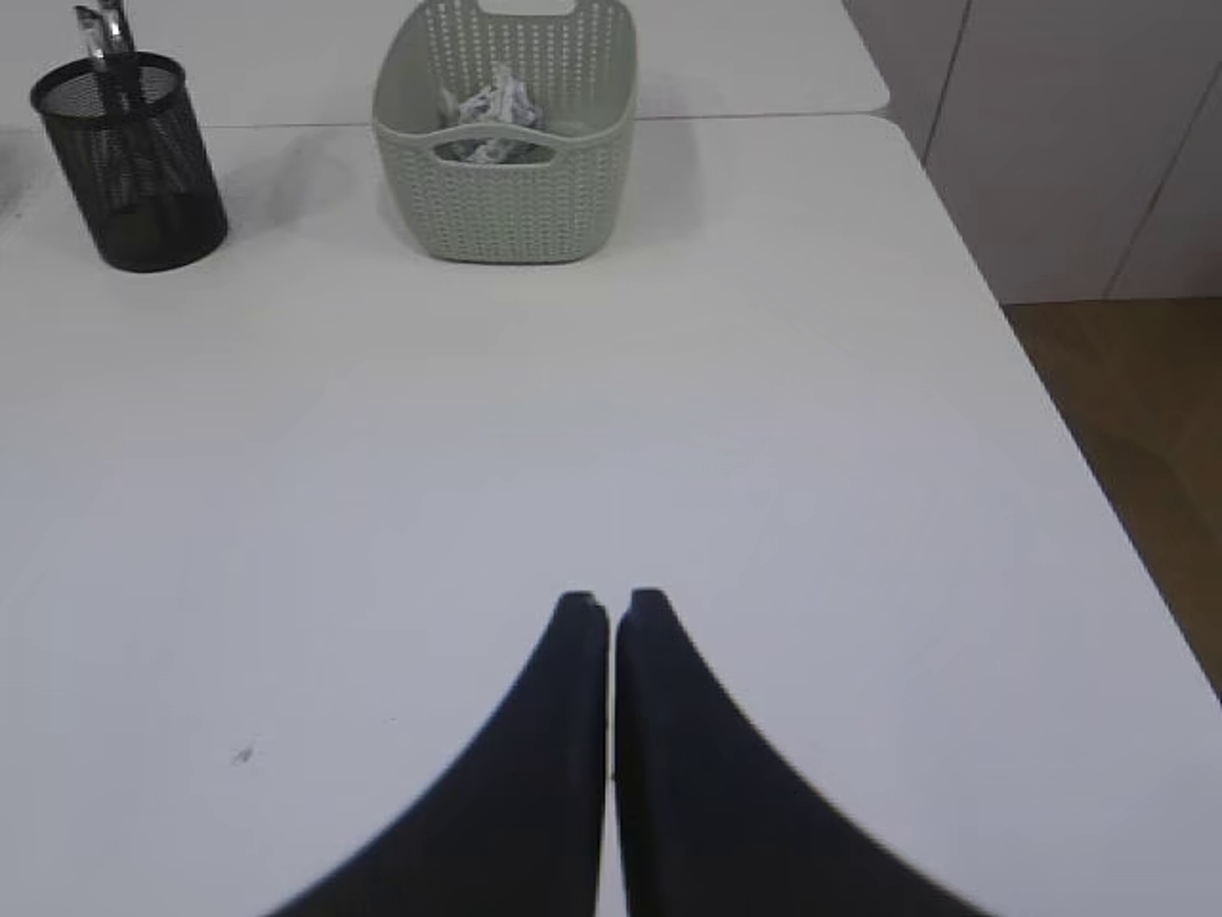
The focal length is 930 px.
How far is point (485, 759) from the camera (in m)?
0.079
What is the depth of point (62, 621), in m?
0.402
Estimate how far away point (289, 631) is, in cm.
39.9
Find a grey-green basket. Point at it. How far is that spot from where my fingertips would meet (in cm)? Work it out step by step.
Where the fingertips would meet: at (605, 619), depth ≈ 12.1 cm
Grey-green basket: at (506, 191), depth ≈ 53.6 cm
Forward = object depth - fingertip depth = 53.6 - 12.1 = 41.5 cm
Right of the fingertips ≈ -6.0 cm
Down from the fingertips ≈ -15.7 cm
Total distance = sqrt(forward^2 + right^2 + down^2) = sqrt(41.5^2 + (-6.0)^2 + (-15.7)^2) = 44.8 cm
